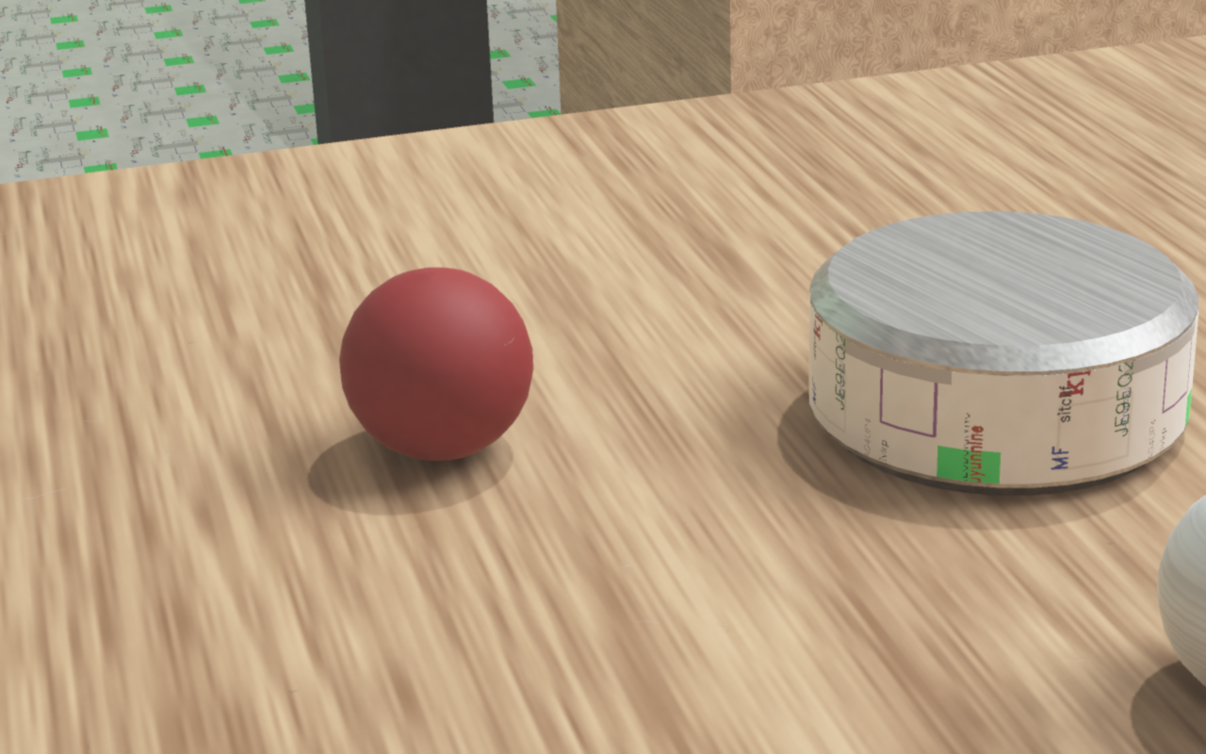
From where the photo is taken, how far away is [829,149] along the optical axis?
0.68 meters

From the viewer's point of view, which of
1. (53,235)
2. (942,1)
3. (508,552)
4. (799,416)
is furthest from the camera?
(942,1)

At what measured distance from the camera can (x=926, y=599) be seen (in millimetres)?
439

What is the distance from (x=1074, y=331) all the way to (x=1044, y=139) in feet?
0.74

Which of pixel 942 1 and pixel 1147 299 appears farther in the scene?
pixel 942 1

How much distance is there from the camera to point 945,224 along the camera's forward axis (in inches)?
20.61

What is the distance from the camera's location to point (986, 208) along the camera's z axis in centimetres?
62.8

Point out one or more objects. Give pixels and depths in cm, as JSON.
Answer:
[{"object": "ball", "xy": [436, 364], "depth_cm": 47.4}]

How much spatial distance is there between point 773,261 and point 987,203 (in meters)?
0.07

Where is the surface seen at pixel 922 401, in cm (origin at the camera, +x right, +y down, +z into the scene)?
(6.7, 0.5, 46.9)

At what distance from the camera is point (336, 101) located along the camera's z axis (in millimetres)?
3172

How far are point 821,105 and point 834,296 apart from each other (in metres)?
0.24

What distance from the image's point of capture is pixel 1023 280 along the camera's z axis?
49.2cm

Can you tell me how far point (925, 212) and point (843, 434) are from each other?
155mm

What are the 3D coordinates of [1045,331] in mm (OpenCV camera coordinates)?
(92, -10, 467)

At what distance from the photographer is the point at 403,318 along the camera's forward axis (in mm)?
477

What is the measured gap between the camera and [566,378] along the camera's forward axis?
537 millimetres

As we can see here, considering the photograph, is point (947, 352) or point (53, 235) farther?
point (53, 235)
